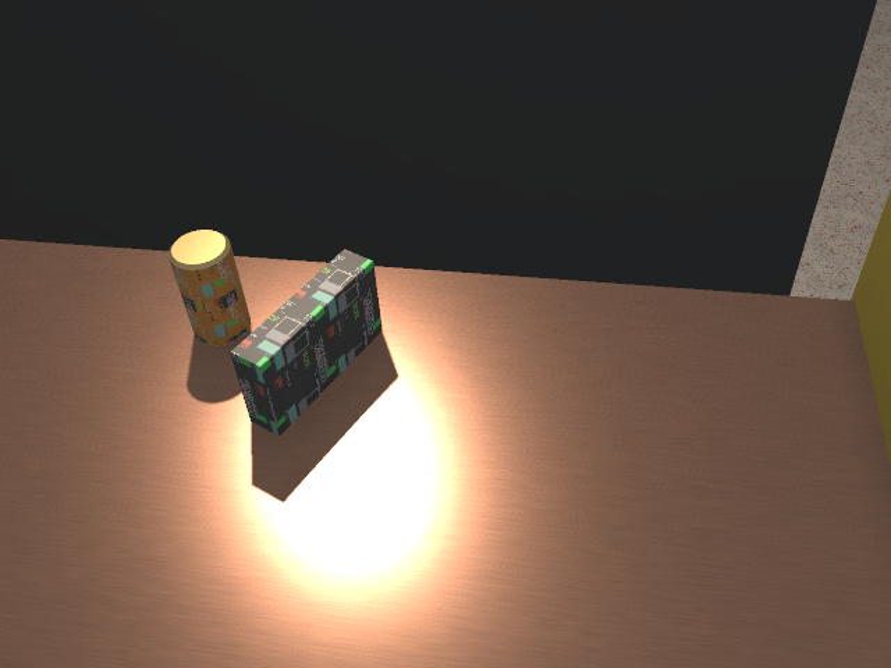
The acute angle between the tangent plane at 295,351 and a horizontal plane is 90°.
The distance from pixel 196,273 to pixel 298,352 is 148 millimetres.
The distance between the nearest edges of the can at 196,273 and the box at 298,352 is 91 millimetres.
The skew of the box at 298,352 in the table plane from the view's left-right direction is 57°.
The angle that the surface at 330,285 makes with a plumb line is 90°.
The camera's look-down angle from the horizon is 45°.
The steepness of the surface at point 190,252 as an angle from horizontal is 0°.
